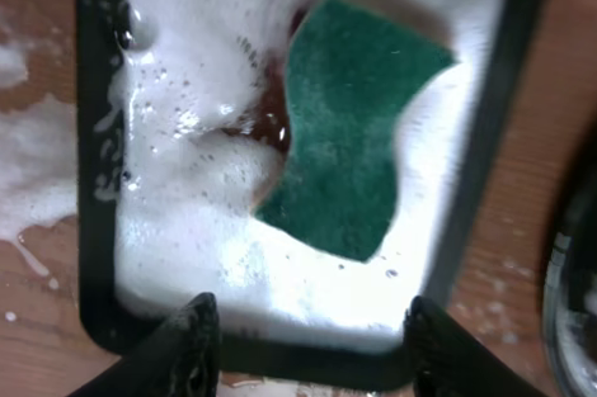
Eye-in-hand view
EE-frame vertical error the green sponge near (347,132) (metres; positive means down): -0.003
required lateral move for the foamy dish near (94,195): left
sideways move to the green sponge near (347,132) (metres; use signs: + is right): +0.016
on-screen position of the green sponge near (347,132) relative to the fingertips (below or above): above
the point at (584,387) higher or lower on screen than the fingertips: lower
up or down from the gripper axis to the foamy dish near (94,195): down
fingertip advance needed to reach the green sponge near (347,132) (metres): 0.110
